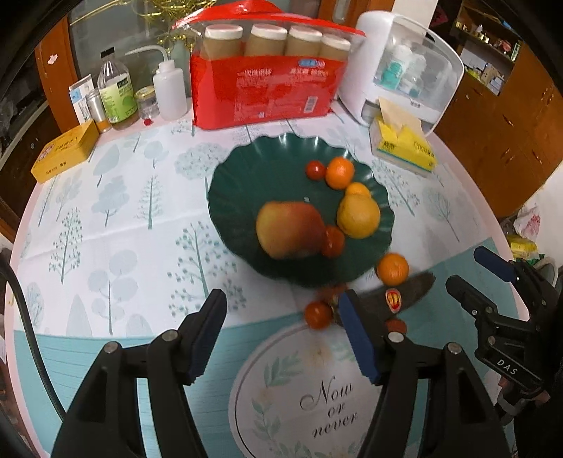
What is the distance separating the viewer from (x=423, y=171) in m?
0.353

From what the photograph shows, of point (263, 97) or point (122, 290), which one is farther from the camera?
point (263, 97)

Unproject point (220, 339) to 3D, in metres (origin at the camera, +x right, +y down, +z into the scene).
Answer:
(-0.059, 0.099, 0.192)

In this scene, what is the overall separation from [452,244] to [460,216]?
0.327 ft

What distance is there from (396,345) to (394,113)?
16.20 inches

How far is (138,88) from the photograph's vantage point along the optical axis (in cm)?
30.9

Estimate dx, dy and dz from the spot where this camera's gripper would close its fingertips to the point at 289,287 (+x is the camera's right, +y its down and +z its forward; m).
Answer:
(0.010, 0.017, 0.097)

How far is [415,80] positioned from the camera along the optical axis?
1.007 feet

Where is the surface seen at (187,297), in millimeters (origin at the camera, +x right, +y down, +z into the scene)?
(-98, 61, 207)

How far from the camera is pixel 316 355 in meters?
0.196

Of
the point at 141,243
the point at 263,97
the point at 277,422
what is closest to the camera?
the point at 277,422

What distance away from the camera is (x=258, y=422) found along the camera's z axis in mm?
154

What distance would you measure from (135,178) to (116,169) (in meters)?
0.061

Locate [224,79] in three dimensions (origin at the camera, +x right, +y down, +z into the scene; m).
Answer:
(-0.082, -0.234, 0.247)

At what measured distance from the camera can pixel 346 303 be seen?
0.103m

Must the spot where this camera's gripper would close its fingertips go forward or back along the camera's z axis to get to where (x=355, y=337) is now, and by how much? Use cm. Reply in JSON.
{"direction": "back", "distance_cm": 4.5}

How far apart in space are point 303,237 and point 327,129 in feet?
0.974

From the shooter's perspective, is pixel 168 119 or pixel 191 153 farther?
pixel 168 119

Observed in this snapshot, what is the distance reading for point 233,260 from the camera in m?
0.234

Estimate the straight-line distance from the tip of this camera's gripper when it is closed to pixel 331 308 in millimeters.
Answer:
89

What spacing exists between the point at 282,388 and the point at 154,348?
0.161 metres

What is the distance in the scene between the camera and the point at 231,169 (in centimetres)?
27.3

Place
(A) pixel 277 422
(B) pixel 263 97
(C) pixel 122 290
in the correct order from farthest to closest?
(B) pixel 263 97 > (C) pixel 122 290 > (A) pixel 277 422

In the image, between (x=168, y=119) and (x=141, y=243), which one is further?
(x=168, y=119)

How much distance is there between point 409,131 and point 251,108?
294 millimetres

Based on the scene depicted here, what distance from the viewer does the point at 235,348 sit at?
0.623ft

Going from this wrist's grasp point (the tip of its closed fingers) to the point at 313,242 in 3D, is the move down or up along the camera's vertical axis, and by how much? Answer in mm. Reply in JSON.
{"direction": "up", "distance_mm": 32}
